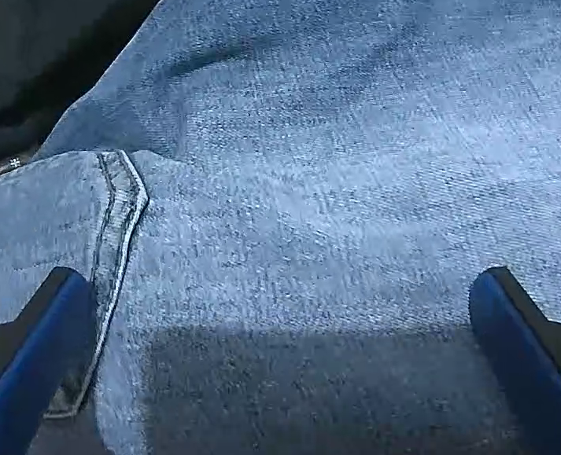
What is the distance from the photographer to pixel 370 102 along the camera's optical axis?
14.0 cm

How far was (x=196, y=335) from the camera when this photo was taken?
110 millimetres

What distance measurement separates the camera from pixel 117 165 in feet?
0.428

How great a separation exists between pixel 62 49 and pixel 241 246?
0.175 meters

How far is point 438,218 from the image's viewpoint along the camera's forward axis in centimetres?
12.0

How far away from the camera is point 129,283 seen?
11.6cm

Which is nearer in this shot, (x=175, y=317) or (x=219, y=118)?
(x=175, y=317)

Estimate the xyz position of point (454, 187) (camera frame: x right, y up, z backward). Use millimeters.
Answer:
(47, 10, -124)

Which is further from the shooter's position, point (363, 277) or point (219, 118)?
point (219, 118)

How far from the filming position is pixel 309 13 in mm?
144

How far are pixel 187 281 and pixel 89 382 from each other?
0.036 metres

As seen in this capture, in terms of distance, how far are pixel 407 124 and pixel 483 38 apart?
1.79 inches

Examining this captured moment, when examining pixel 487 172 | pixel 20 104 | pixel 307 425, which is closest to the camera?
pixel 307 425

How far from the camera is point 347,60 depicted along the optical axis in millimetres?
144

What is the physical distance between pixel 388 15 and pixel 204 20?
0.203 feet

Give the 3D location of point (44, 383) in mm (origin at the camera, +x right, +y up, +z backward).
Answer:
(-46, -33, -85)

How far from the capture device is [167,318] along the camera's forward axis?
11.2cm

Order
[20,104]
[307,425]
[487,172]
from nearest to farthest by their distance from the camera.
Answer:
[307,425] → [487,172] → [20,104]

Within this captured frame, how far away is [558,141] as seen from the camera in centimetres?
12.5

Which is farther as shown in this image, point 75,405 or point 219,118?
point 219,118

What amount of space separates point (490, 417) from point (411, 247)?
46mm

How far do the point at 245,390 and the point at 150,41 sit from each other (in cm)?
11.7

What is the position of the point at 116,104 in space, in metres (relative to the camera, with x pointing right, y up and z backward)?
(-0.055, 0.040, -0.152)
